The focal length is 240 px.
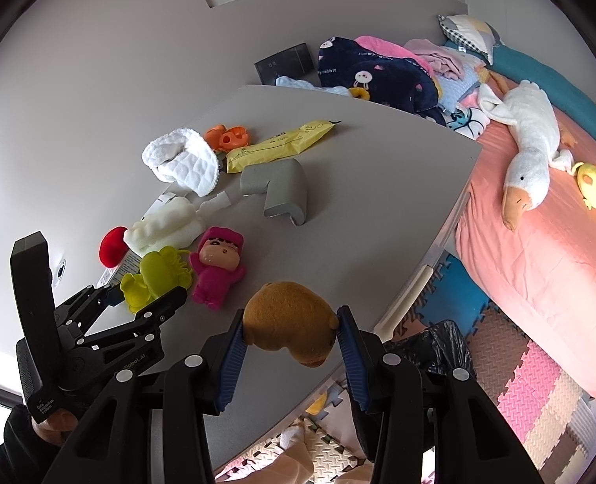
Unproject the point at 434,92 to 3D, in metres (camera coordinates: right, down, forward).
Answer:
(0.290, -0.323, 0.380)

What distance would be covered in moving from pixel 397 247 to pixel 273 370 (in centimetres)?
13.1

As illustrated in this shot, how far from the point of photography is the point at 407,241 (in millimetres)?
178

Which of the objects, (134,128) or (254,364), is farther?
(134,128)

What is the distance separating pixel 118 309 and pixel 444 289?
1006 millimetres

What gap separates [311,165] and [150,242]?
7.17 inches

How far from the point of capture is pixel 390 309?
168 mm

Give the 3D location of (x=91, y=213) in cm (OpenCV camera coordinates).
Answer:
(-42.6, -6.6, 36.1)

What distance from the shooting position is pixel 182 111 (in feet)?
1.334

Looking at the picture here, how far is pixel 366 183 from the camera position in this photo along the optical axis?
217 mm

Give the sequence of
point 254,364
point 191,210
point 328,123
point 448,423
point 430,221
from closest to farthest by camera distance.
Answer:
point 448,423 → point 254,364 → point 430,221 → point 191,210 → point 328,123

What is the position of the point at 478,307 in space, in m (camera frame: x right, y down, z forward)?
(0.721, 0.249, 0.738)

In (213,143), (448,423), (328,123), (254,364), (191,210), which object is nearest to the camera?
(448,423)

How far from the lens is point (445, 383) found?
0.203 feet

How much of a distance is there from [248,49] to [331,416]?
1119 millimetres

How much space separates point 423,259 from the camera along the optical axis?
0.170 metres

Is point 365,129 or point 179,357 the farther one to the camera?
point 365,129

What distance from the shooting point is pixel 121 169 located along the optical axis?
1.230 feet

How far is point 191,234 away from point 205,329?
0.311 feet

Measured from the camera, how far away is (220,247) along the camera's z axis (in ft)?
0.571

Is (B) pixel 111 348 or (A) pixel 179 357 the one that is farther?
(A) pixel 179 357

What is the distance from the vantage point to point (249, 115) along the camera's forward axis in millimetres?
354

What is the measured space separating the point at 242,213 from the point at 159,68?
15.04 inches
